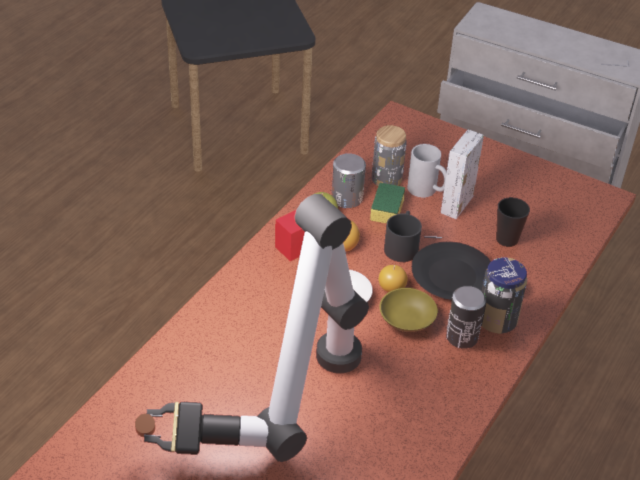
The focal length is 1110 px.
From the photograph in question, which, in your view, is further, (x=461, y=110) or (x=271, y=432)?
(x=461, y=110)

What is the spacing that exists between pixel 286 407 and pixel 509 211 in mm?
810

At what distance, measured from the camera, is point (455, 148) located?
8.027 feet

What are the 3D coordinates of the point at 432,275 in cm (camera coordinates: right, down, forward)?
(24.5, 7.7, 240.4)

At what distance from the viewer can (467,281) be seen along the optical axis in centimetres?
239.4

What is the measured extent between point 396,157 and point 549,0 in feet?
8.04

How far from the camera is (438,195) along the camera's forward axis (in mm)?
2610

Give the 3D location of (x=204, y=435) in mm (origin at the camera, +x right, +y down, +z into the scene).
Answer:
(-203, 343, 1941)

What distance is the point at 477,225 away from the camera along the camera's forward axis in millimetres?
2536

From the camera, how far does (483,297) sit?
7.197 feet

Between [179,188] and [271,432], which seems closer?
[271,432]

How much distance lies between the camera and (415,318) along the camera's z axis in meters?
2.31

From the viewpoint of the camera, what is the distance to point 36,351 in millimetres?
3156

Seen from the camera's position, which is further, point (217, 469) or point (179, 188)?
point (179, 188)

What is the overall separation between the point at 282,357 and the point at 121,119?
222.7 centimetres

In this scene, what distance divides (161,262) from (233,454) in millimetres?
1479

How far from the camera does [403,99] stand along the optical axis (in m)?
4.14
